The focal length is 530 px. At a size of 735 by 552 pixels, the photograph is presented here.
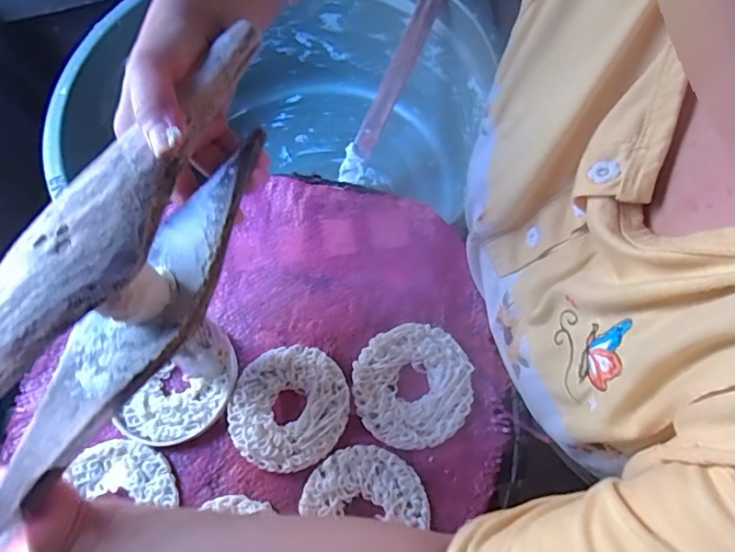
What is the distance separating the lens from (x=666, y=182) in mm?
222

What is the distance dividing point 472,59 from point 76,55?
1.243 ft

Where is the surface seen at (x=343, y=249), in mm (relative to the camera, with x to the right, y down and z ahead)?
(-19, -20, 405)

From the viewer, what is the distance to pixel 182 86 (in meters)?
0.276

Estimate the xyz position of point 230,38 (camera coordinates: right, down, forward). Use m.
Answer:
(-0.077, -0.133, 0.297)

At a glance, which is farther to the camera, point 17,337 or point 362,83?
point 362,83

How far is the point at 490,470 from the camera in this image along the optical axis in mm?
332

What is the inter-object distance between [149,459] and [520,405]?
0.244 metres

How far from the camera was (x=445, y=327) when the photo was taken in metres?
0.374

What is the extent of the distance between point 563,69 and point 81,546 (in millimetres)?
325

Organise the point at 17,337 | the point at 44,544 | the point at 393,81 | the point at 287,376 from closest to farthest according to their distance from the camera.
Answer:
the point at 17,337
the point at 44,544
the point at 287,376
the point at 393,81

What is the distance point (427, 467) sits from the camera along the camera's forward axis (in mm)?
336

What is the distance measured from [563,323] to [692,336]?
0.095 metres

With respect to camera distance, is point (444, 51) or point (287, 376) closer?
point (287, 376)

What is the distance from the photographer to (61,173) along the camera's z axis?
0.452 m

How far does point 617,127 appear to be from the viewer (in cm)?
23.4

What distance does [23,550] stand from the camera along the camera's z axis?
0.239 metres

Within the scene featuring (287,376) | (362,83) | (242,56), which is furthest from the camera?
(362,83)

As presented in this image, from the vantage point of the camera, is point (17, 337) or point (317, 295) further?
point (317, 295)

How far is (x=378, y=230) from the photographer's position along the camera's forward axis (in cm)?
40.7

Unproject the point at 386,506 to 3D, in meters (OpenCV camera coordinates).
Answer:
(0.012, 0.142, 0.326)

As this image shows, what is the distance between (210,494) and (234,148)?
0.729 feet

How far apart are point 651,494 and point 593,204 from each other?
120 mm
